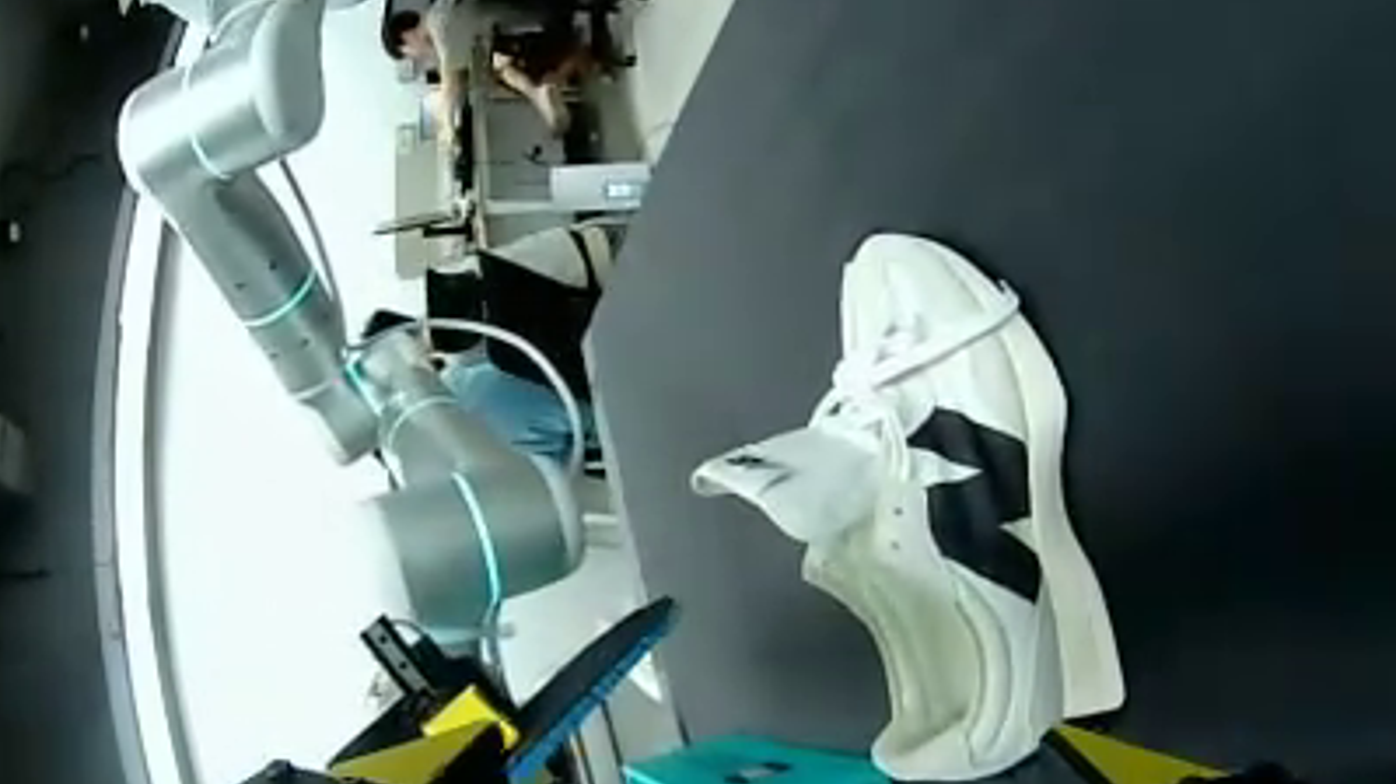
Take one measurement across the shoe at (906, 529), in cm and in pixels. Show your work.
Actual size ≈ 14.5 cm
Opposite edges: (820, 587), (1065, 425)
Apparent size = √((1065 − 820)² + (587 − 425)²) = 294 px
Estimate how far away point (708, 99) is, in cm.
66.1
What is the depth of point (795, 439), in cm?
34.2
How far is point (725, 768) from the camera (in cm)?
66.0
